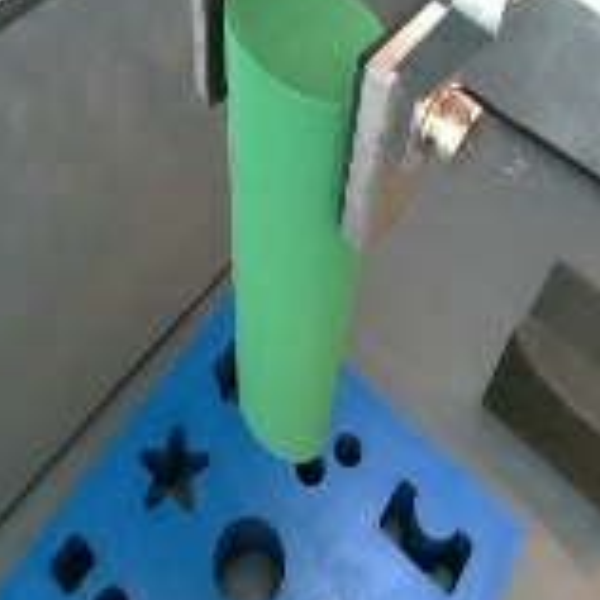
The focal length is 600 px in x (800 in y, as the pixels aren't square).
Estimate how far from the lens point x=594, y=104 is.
It's 565 millimeters away.
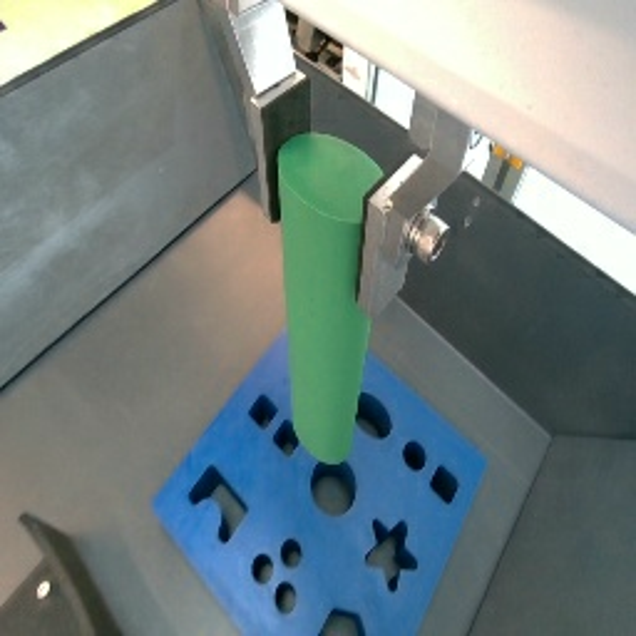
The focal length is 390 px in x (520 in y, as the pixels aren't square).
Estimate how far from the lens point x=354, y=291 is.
It's 142 millimeters away.
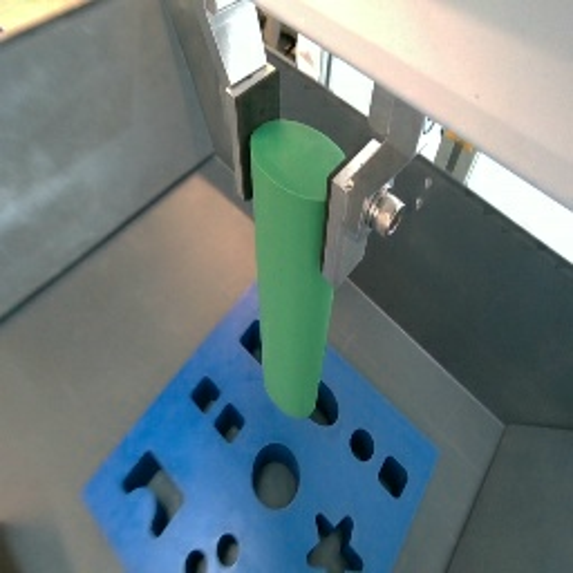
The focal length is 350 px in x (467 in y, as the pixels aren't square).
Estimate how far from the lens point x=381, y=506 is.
It's 300 millimeters away.
